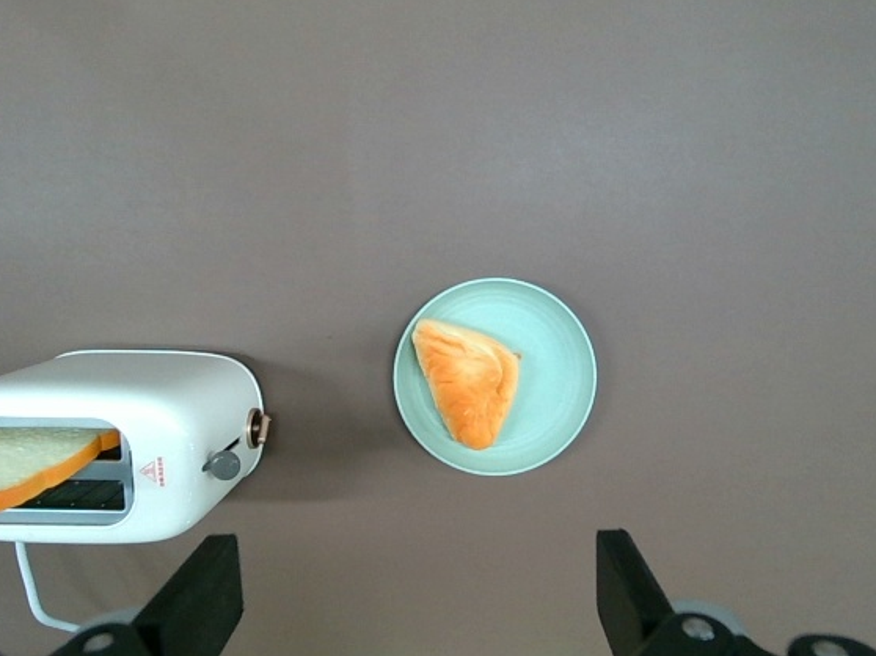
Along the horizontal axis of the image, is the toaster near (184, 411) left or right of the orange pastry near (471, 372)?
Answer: Left.
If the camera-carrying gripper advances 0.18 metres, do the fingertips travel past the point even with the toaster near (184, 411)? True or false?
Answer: False.
